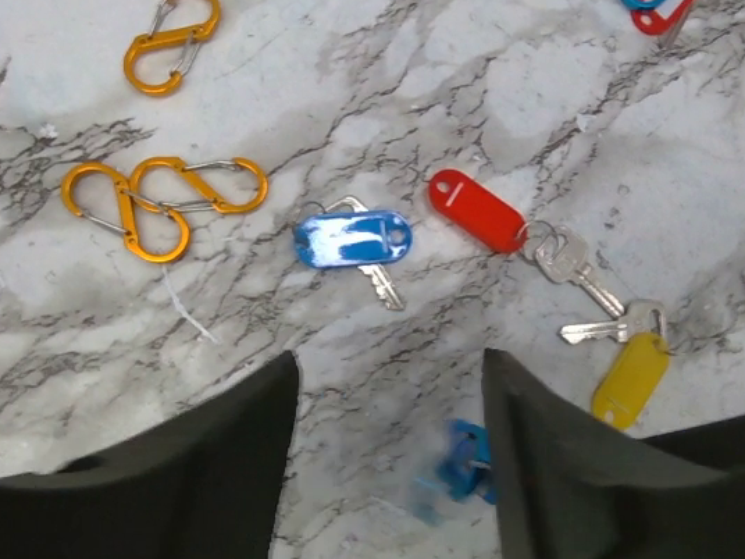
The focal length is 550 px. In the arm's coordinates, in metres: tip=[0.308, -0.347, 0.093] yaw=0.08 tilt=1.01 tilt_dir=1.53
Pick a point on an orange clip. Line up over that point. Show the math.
Orange clip: at (192, 36)
Where the gripper would land: (362, 363)
Offset right in the picture ~ -0.070 m
Offset up in the picture ~ 0.129 m
Picture right, in the arm's axes = (cos(yaw), sin(yaw)) = (cos(0.08), sin(0.08)) = (0.997, 0.080)
Picture up, in the arm's axes = (-sin(yaw), cos(yaw)) = (-0.080, 0.997)
Move = offset right * picture right + offset up * picture up = -0.070 * (0.997, 0.080) + 0.129 * (-0.080, 0.997) = (-0.080, 0.123) m
Target = tip + move = (0.308, -0.347) + (-0.080, 0.123) = (0.228, -0.224) m
Length of the move = sqrt((-0.080)**2 + 0.123**2) = 0.147 m
Lined up before moving (within 0.02 m)? 0.147 >= 0.02, so no
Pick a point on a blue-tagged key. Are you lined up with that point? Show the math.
Blue-tagged key: at (362, 238)
Where the gripper would land: (362, 363)
Offset right in the picture ~ -0.001 m
Offset up in the picture ~ 0.050 m
Picture right, in the arm's axes = (cos(yaw), sin(yaw)) = (cos(0.08), sin(0.08)) = (0.997, 0.080)
Picture up, in the arm's axes = (-sin(yaw), cos(yaw)) = (-0.080, 0.997)
Move = offset right * picture right + offset up * picture up = -0.001 * (0.997, 0.080) + 0.050 * (-0.080, 0.997) = (-0.005, 0.050) m
Target = tip + move = (0.308, -0.347) + (-0.005, 0.050) = (0.303, -0.297) m
Length of the move = sqrt((-0.005)**2 + 0.050**2) = 0.050 m
Lined up (within 0.02 m)? 0.050 >= 0.02, so no
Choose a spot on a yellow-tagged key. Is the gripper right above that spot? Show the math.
Yellow-tagged key: at (637, 371)
Where the gripper would land: (362, 363)
Offset right in the picture ~ 0.123 m
Offset up in the picture ~ -0.004 m
Picture right, in the arm's axes = (cos(yaw), sin(yaw)) = (cos(0.08), sin(0.08)) = (0.997, 0.080)
Picture up, in the arm's axes = (-sin(yaw), cos(yaw)) = (-0.080, 0.997)
Move = offset right * picture right + offset up * picture up = 0.123 * (0.997, 0.080) + (-0.004) * (-0.080, 0.997) = (0.123, 0.006) m
Target = tip + move = (0.308, -0.347) + (0.123, 0.006) = (0.431, -0.341) m
Length of the move = sqrt(0.123**2 + 0.006**2) = 0.123 m
Lined up (within 0.02 m)? 0.123 >= 0.02, so no
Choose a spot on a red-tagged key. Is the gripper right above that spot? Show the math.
Red-tagged key: at (457, 196)
Where the gripper would land: (362, 363)
Offset right in the picture ~ 0.040 m
Offset up in the picture ~ 0.071 m
Picture right, in the arm's axes = (cos(yaw), sin(yaw)) = (cos(0.08), sin(0.08)) = (0.997, 0.080)
Picture up, in the arm's axes = (-sin(yaw), cos(yaw)) = (-0.080, 0.997)
Move = offset right * picture right + offset up * picture up = 0.040 * (0.997, 0.080) + 0.071 * (-0.080, 0.997) = (0.034, 0.074) m
Target = tip + move = (0.308, -0.347) + (0.034, 0.074) = (0.342, -0.273) m
Length of the move = sqrt(0.034**2 + 0.074**2) = 0.081 m
Lined up (within 0.02 m)? 0.081 >= 0.02, so no
